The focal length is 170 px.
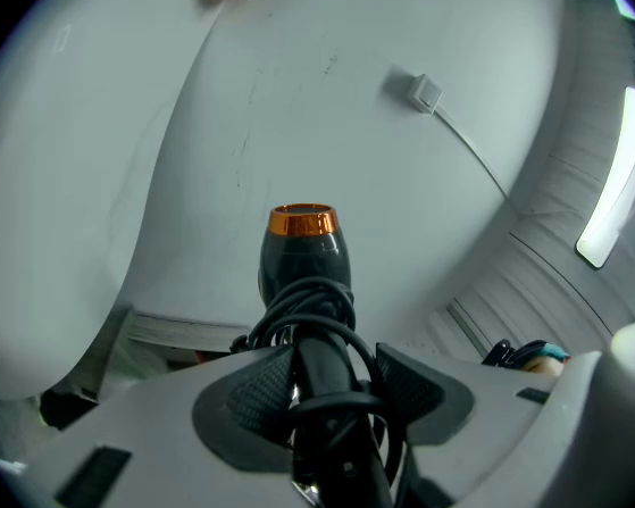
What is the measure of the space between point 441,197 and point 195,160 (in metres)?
0.882

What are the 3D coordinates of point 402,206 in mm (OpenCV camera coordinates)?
(327, -189, 608)

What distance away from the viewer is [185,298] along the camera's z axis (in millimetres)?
639

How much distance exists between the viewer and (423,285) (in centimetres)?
100.5

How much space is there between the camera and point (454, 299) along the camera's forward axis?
1279 millimetres

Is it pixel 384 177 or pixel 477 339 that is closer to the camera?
pixel 384 177

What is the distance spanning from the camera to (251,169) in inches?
17.40

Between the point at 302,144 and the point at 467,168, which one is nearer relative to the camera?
the point at 302,144

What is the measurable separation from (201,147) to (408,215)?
28.94 inches

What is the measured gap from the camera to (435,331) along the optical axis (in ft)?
4.079

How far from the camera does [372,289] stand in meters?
0.881

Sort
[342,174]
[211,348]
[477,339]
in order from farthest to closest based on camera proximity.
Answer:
[477,339], [211,348], [342,174]

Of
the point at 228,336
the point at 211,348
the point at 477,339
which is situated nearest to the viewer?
the point at 211,348

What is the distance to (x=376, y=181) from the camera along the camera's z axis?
53.0 cm

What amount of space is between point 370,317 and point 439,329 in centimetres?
77.1

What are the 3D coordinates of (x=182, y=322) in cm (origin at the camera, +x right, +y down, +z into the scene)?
(-66.7, 32.2, 69.0)

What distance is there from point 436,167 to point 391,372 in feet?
2.374

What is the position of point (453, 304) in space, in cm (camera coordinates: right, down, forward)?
(126.1, 45.6, 127.3)

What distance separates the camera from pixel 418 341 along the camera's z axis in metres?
1.527

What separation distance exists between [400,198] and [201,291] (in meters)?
0.874

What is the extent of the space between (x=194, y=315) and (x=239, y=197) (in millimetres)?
627

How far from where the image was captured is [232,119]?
35.4 cm

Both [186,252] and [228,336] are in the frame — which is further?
[228,336]
